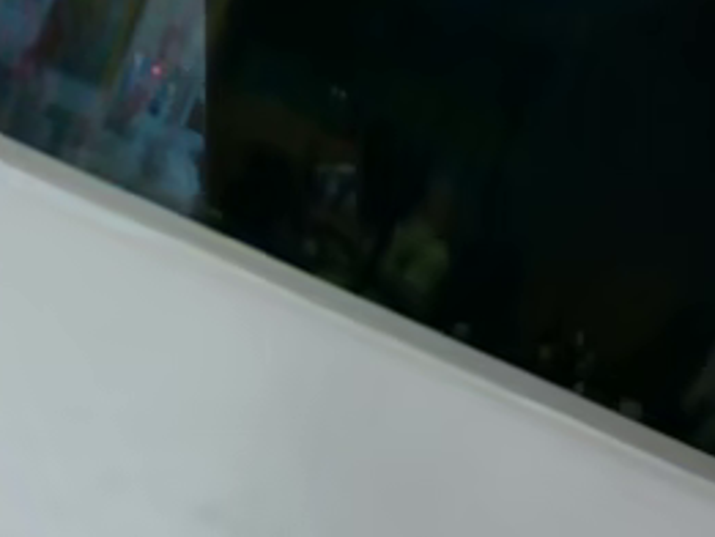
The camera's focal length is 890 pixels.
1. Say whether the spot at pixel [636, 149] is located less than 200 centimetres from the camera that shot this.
yes
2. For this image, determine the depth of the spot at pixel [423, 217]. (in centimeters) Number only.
82.0
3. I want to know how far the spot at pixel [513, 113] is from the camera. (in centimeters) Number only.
81.6
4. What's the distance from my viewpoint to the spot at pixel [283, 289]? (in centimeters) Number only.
76.3
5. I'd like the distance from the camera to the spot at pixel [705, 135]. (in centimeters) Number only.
83.7
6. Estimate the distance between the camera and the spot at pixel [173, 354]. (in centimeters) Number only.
75.9
